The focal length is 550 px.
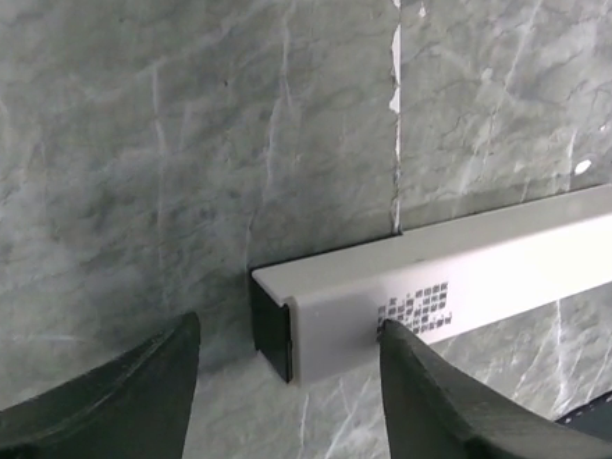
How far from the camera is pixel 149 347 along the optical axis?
4.60 inches

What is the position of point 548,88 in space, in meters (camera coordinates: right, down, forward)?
(0.081, -0.047, 0.182)

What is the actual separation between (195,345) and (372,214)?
6.5 cm

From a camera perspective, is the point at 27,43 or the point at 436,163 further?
the point at 436,163

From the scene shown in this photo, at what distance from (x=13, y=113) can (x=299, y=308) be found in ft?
0.252

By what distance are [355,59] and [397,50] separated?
1.3 cm

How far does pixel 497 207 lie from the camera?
0.191m

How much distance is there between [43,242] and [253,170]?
0.054 metres

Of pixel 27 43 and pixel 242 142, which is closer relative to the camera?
pixel 27 43

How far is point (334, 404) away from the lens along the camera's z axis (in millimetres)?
189

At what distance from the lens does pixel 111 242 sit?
0.439 feet

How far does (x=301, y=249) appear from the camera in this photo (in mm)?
159

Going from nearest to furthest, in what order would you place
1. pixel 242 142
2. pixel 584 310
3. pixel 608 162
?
pixel 242 142, pixel 608 162, pixel 584 310

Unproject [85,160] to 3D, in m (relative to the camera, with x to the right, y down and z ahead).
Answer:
(-0.050, -0.015, 0.125)

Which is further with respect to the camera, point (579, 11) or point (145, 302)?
point (579, 11)

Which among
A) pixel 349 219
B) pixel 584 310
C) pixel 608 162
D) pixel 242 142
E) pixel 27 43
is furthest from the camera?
pixel 584 310

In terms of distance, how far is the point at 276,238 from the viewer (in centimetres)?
15.4

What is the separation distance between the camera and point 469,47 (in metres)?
0.162

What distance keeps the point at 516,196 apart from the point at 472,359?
0.068 m

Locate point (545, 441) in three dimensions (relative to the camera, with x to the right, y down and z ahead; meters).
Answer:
(0.031, 0.027, 0.067)

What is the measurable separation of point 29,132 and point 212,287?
5.9 cm

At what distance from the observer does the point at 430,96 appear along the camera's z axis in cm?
16.2

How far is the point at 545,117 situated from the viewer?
187mm
